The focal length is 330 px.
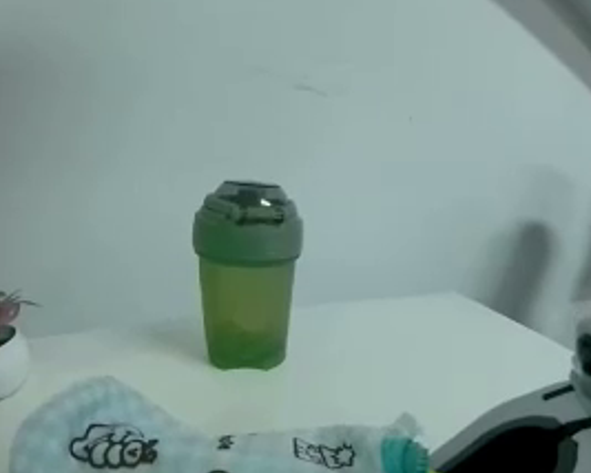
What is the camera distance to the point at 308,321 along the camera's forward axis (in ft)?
1.32

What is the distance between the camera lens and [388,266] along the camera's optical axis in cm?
58.9

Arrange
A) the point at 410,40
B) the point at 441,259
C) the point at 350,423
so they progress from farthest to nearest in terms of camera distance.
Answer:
the point at 441,259 → the point at 410,40 → the point at 350,423

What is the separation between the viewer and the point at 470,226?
645mm

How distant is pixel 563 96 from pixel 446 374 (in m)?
0.81

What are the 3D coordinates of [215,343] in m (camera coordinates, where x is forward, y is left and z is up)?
(0.285, 0.071, -0.087)

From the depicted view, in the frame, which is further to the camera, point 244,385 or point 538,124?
point 538,124

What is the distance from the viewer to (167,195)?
17.49 inches

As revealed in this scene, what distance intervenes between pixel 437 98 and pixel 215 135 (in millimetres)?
364

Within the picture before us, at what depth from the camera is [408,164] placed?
0.56 meters

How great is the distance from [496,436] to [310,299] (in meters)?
0.44

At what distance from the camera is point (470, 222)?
2.107 ft

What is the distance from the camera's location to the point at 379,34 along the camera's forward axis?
49.3 centimetres

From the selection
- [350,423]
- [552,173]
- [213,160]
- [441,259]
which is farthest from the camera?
[552,173]

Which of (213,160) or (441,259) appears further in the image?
(441,259)

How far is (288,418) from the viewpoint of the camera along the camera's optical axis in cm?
22.7

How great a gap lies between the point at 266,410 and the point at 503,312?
78.7 cm

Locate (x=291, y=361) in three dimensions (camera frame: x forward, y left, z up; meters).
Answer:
(0.310, 0.008, -0.117)

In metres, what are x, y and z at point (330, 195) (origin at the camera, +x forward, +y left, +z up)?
(0.522, -0.052, 0.062)

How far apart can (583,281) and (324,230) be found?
1091mm

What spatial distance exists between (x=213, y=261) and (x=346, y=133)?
0.33 meters

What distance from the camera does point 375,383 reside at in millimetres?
274

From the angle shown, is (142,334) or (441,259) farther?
(441,259)
